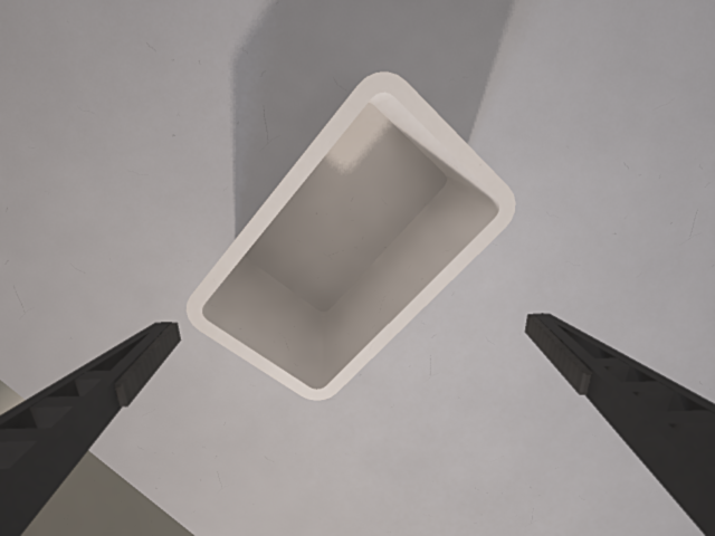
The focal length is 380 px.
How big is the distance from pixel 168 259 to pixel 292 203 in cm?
7.8

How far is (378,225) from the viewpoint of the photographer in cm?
20.6

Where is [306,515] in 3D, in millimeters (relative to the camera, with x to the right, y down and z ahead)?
(-39, 191, 291)

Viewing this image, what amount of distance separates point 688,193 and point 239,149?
24.8 cm

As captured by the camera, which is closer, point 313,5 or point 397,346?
point 313,5

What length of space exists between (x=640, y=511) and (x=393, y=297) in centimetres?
32.2

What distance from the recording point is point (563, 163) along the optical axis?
0.202 metres

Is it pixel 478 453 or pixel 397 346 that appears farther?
pixel 478 453

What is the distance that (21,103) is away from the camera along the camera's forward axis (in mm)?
179

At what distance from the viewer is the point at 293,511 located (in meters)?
0.289

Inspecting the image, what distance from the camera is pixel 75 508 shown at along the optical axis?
1.571ft

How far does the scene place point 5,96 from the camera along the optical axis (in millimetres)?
178

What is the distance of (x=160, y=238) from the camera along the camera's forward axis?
0.206 metres

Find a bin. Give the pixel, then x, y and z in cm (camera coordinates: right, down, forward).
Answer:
[352,241], at (-0.3, -1.5, 20.9)

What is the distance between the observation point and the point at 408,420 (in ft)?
0.858

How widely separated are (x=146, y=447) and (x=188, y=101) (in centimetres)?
22.7

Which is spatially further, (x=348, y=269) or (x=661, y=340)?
(x=661, y=340)

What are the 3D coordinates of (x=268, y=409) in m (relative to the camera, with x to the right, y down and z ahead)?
(-0.059, 0.095, 0.252)
